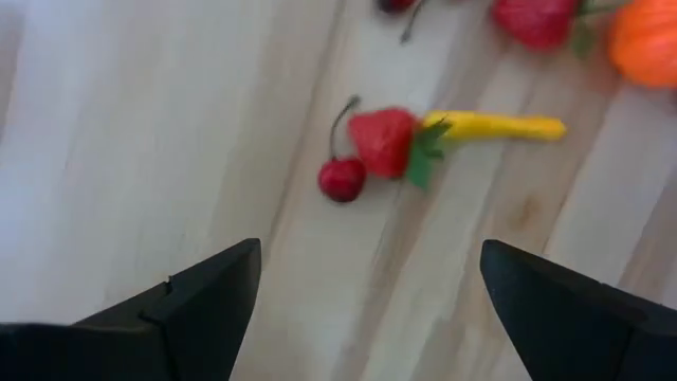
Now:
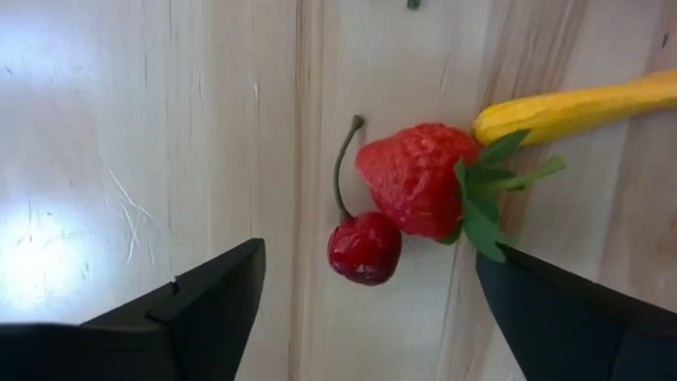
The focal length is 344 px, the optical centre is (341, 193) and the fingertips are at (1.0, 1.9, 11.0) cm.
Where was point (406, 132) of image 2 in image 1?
[383, 112]
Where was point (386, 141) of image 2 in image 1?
[370, 115]
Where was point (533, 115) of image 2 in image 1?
[455, 120]
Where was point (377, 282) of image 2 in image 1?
[344, 201]
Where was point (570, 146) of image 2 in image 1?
[472, 148]
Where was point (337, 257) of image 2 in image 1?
[323, 181]
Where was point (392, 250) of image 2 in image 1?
[359, 183]
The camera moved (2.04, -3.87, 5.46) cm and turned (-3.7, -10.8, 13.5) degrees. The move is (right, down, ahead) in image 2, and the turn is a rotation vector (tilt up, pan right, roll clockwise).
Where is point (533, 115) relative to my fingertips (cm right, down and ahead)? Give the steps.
Match in image 1: (455, 120)
Lens distortion: small
Without the rotation = (455, 120) rotated by (3.7, 10.8, -13.5) degrees = (509, 54)
Disparity in y = 54 − 115 = -61 px
Pixels from centre = 54 − 193 = -139 px
Depth = (focal length × move down − pixels from centre × move ahead) ÷ disparity = (344 × (-3.87) − (-139) × 5.46) ÷ (-61) = (-1331.28 − (-758.94)) ÷ (-61) = -572.34 ÷ (-61) = 9.4 cm
Right of the camera = (x − centre x) × depth ÷ focal length = (533 − 341) × 9.4 ÷ 344 = 5.2 cm
Down from the camera = (y − centre y) × depth ÷ focal length = (115 − 193) × 9.4 ÷ 344 = -2.1 cm
From the fingertips = (right, down, depth) − fingertips = (5.2, -2.1, 9.4) − (1.0, 1.9, 11.0) = (4.2, -4.0, -1.6) cm
Would closing now pinch that exact spot? no
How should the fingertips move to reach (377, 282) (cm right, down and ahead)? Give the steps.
Match in image 1: (344, 201)
Lens distortion: small
Without the rotation = (344, 201) rotated by (3.7, 10.8, -13.5) degrees = (408, 170)
Disparity in y = 170 − 282 = -112 px
Pixels from centre = 170 − 193 = -23 px
Depth = (focal length × move down − pixels from centre × move ahead) ÷ disparity = (344 × (-3.87) − (-23) × 5.46) ÷ (-112) = (-1331.28 − (-125.58)) ÷ (-112) = -1205.7 ÷ (-112) = 10.8 cm
Right of the camera = (x − centre x) × depth ÷ focal length = (377 − 341) × 10.8 ÷ 344 = 1.1 cm
Down from the camera = (y − centre y) × depth ÷ focal length = (282 − 193) × 10.8 ÷ 344 = 2.8 cm
From the fingertips = (right, down, depth) − fingertips = (1.1, 2.8, 10.8) − (1.0, 1.9, 11.0) = (0.1, 0.9, -0.2) cm
Would closing now pinch that exact spot? yes
